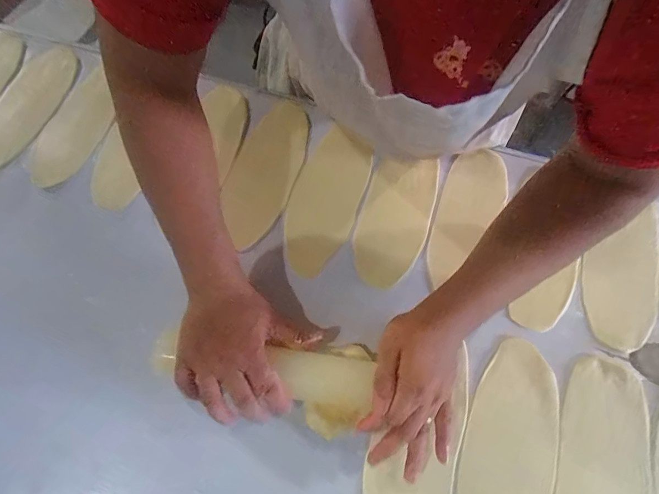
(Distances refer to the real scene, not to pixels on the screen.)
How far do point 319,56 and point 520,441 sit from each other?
0.434 m

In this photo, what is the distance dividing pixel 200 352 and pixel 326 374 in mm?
137

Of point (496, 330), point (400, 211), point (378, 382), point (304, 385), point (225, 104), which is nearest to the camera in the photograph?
point (378, 382)

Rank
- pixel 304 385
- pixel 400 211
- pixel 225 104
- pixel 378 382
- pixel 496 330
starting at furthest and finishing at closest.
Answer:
pixel 225 104 → pixel 400 211 → pixel 496 330 → pixel 304 385 → pixel 378 382

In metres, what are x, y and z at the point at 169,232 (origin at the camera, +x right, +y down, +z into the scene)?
(-0.166, -0.015, 0.406)

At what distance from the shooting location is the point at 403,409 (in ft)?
1.234

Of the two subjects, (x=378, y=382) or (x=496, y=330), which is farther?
(x=496, y=330)

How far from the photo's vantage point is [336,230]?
1.700 ft

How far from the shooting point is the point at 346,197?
540mm

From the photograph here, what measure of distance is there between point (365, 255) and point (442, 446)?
225 millimetres

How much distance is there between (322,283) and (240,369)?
15.1 centimetres

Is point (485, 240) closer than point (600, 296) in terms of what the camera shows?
Yes

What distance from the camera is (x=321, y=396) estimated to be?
427mm

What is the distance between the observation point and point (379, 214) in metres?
0.535

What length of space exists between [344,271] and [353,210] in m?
0.087

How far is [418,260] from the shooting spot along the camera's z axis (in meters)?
0.511

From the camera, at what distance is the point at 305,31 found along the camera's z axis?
31.8 cm

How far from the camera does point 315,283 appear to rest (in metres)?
0.485

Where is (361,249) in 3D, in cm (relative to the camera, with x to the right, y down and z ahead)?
(4.0, 0.3, 51.3)

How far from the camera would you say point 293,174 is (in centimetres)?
54.9

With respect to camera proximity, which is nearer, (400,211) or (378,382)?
(378,382)

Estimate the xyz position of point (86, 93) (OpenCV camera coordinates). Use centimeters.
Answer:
(-35.9, -22.6, 56.9)

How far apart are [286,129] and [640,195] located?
0.414 metres
